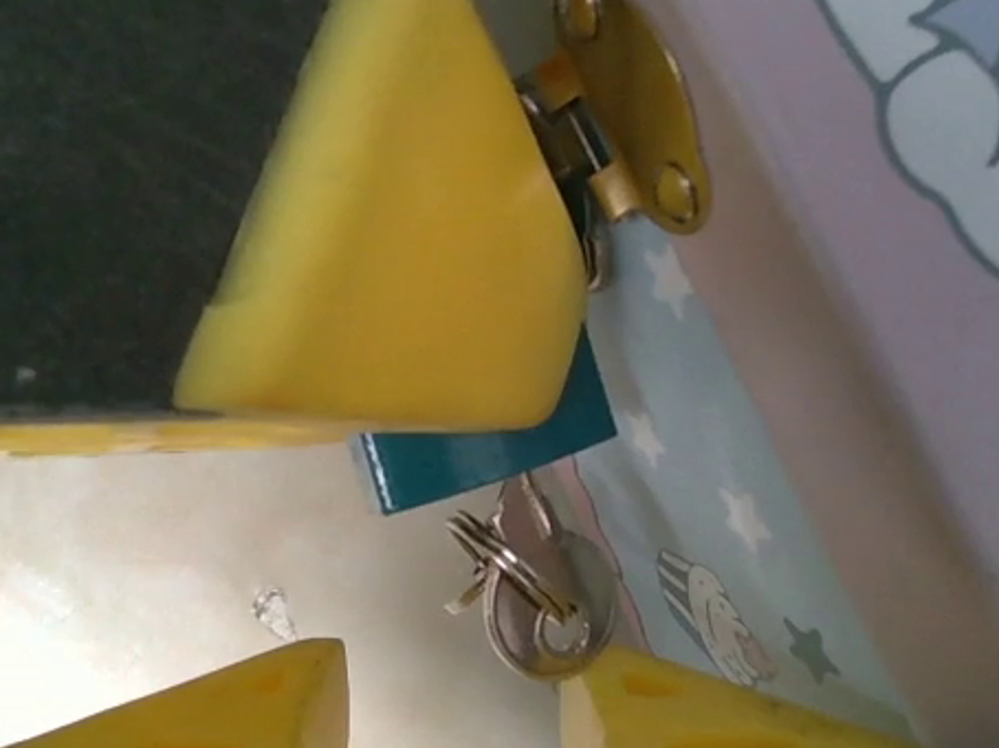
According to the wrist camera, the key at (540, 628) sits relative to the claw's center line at 11 millimeters up.
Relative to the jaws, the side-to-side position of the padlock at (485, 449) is 2 millimeters right.
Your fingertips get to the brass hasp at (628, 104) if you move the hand 13 millimeters right, 60 millimeters up and 1 millimeter forward.
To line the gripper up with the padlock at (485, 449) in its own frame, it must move 32 millimeters up.
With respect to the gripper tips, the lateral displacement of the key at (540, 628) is 8 millimeters right.
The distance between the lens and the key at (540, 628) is 86 millimeters.
